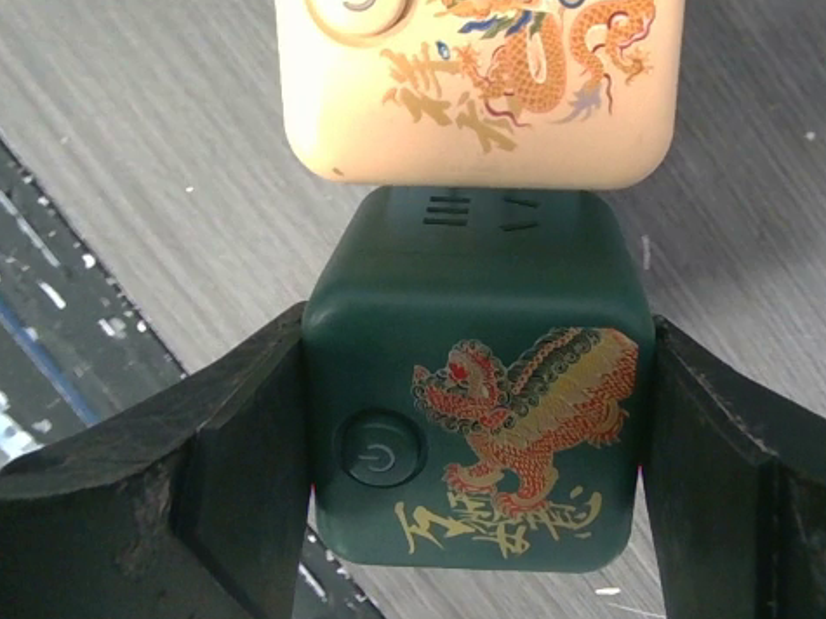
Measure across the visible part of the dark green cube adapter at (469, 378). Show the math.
Real span ≈ 5.3 cm
Opposite edges: (307, 375), (648, 383)
Span in the image = √((648 - 307)² + (383 - 375)²) = 341 px
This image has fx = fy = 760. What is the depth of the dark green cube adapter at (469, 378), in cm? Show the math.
Depth = focal length · real span / span in the image = 760 · 5.3 / 341 = 11.8 cm
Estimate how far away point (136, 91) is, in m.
0.242
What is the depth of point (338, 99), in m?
0.101
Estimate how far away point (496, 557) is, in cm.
12.8
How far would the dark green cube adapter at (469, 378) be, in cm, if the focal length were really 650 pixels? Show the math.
Depth = focal length · real span / span in the image = 650 · 5.3 / 341 = 10.1 cm
